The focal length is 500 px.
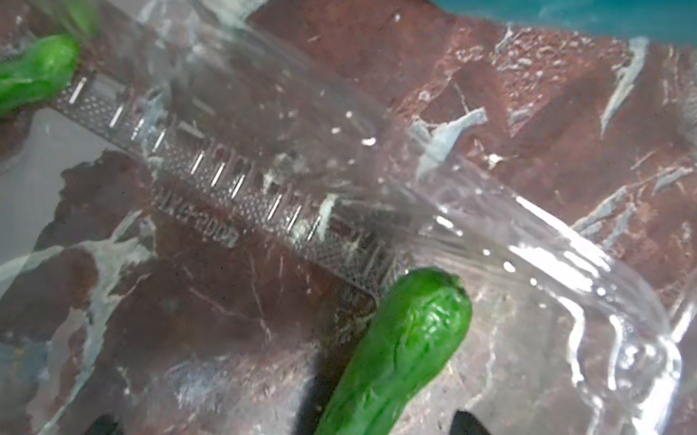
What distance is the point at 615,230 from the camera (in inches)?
6.34

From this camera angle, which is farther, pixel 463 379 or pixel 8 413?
pixel 463 379

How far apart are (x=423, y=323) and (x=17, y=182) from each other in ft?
0.336

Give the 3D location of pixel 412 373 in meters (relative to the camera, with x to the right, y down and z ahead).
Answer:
(0.013, 0.032, 0.121)

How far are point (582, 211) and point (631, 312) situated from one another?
3.3cm

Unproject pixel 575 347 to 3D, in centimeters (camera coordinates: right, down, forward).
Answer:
(6.5, 3.4, 16.2)

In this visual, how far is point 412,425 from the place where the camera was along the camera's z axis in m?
0.151

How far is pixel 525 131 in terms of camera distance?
0.489ft

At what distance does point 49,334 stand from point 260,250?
0.185 feet

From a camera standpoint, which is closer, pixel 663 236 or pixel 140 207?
pixel 140 207

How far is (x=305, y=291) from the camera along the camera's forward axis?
13.7cm

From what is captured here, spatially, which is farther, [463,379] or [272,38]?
[463,379]

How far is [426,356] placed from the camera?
0.120m

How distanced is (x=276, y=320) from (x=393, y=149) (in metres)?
0.054

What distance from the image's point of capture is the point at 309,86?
130 millimetres

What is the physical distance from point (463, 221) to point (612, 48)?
0.066m

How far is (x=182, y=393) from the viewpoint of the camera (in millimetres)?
132

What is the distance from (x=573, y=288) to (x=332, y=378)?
0.247ft

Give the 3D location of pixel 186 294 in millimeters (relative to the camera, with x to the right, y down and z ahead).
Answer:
(-43, 18, 129)

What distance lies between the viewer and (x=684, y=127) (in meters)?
0.163

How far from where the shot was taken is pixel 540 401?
16.1 centimetres
